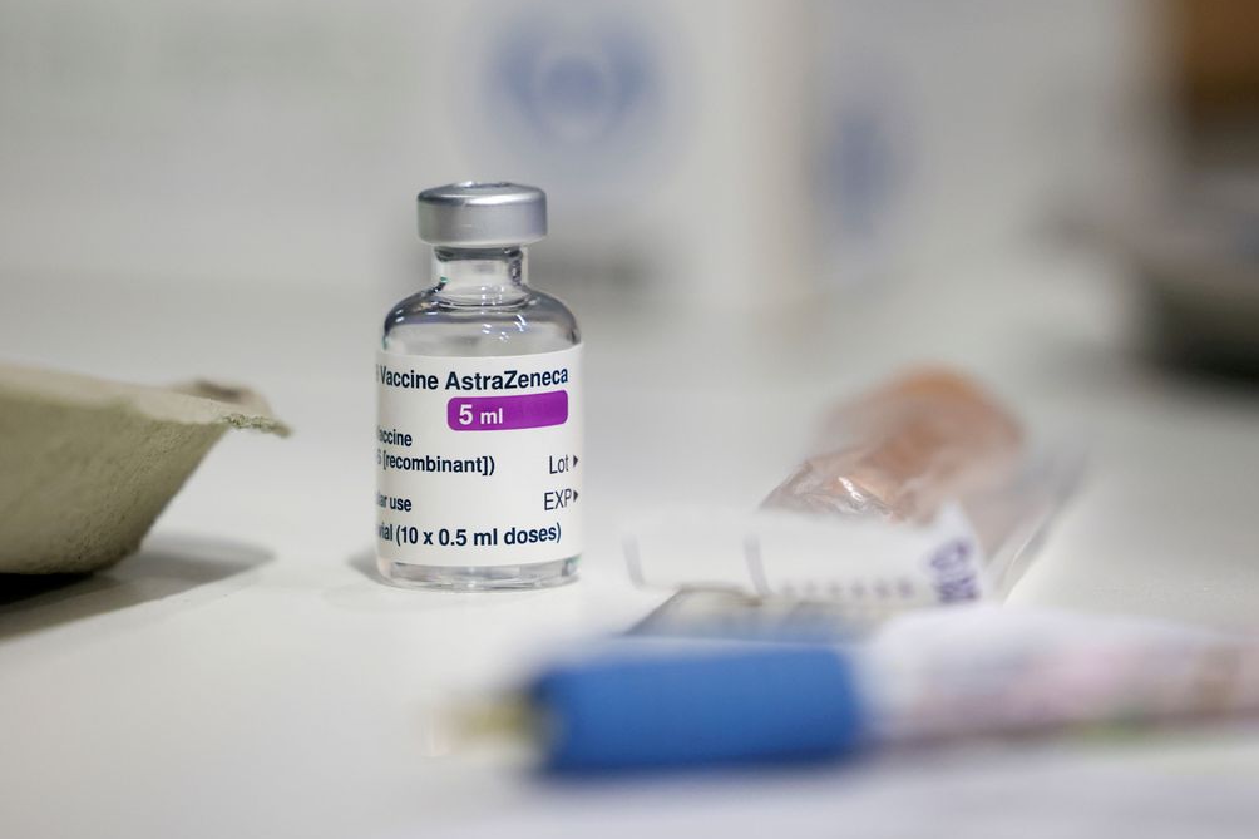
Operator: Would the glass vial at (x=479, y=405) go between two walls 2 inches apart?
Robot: yes
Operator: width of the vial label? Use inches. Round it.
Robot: Around 1 inch across.
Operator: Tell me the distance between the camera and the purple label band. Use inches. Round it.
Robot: Maybe 11 inches.
